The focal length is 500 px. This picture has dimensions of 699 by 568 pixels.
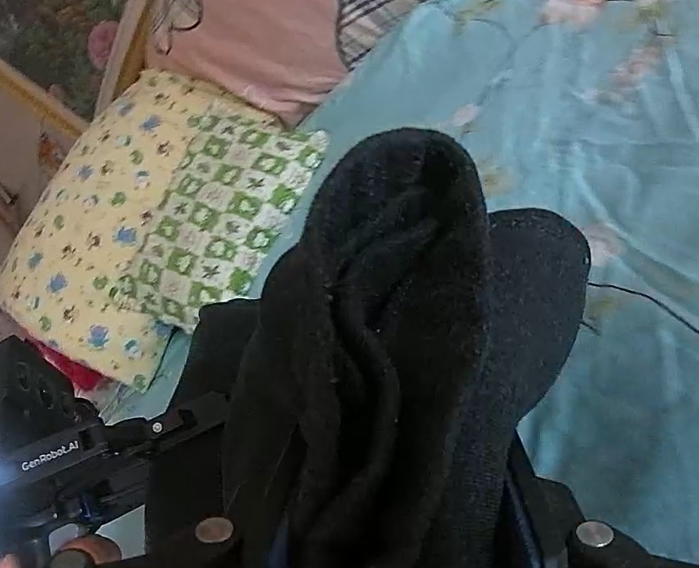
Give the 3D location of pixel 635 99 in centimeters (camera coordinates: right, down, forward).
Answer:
(17.2, -11.7, 25.6)

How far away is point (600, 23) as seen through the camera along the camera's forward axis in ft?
1.084

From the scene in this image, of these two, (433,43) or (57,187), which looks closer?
(433,43)

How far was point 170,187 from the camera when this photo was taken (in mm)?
745

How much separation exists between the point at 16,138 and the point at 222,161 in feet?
5.691

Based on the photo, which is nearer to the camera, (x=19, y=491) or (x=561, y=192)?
(x=19, y=491)

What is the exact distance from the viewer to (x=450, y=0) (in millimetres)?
528

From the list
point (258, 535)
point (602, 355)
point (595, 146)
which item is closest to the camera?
point (258, 535)

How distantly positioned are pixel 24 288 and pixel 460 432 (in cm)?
85.3

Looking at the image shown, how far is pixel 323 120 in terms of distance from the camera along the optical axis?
73.5cm

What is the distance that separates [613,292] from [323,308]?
16.6 centimetres

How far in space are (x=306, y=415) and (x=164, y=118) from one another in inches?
32.92

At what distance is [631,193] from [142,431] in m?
0.279

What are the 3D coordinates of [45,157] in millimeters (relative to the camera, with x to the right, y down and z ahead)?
(-1313, -546, 1813)

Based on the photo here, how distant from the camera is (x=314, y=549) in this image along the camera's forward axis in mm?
81

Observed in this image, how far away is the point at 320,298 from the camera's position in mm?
98

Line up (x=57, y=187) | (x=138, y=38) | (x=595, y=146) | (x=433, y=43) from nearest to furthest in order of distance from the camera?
(x=595, y=146) → (x=433, y=43) → (x=57, y=187) → (x=138, y=38)

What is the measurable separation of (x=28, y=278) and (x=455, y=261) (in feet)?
2.786

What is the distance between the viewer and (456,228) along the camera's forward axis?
9.9cm

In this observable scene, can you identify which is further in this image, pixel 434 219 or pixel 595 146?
pixel 595 146

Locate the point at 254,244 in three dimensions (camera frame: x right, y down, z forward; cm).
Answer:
(-13.6, -5.6, 70.8)

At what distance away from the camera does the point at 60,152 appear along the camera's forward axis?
5.657ft

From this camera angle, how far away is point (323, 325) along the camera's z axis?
96 mm
